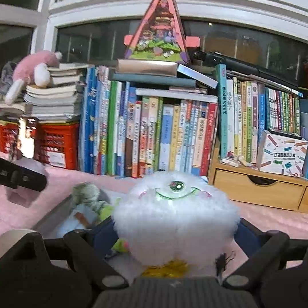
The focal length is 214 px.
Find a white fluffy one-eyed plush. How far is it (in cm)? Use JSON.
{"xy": [175, 218], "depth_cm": 11.8}
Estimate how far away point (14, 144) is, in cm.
54.3
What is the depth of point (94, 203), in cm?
35.9
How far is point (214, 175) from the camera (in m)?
0.516
